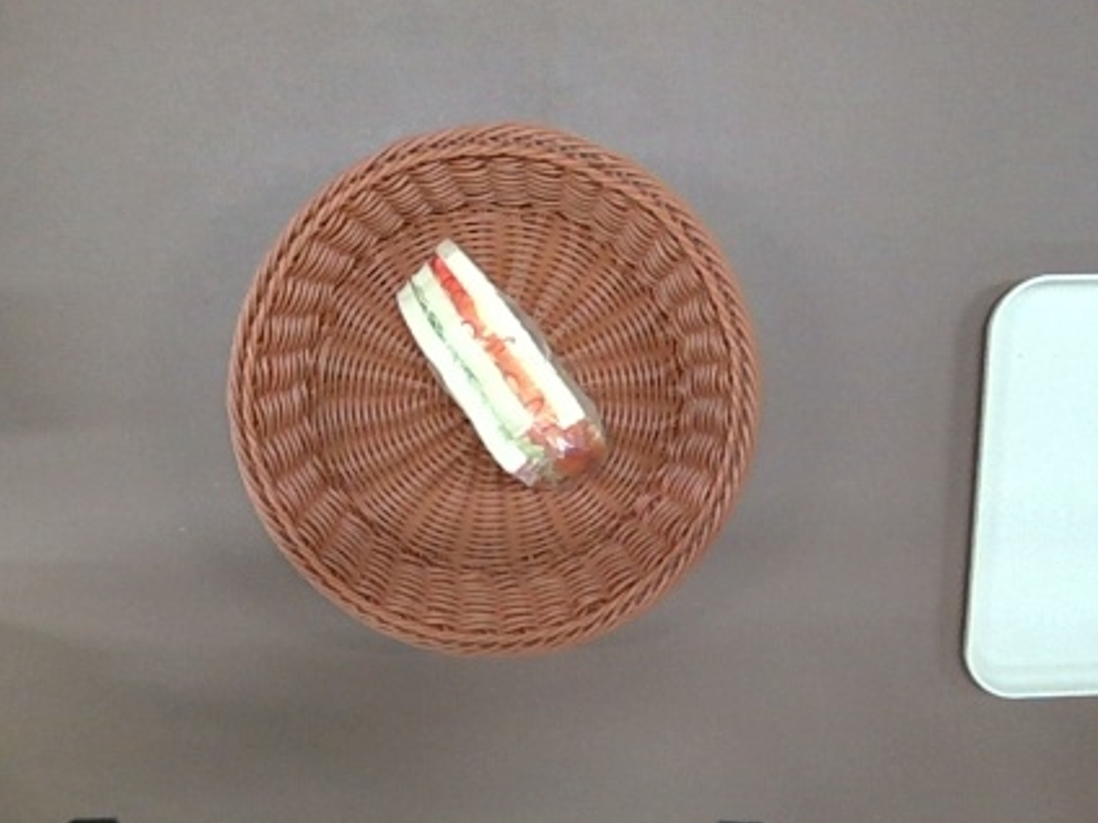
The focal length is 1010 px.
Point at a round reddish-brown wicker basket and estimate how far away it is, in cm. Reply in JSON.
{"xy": [288, 454], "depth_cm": 58.3}
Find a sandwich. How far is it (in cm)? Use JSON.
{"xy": [495, 368], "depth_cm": 50.7}
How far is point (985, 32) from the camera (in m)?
0.571
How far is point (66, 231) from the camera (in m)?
0.588
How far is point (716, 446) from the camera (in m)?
0.573
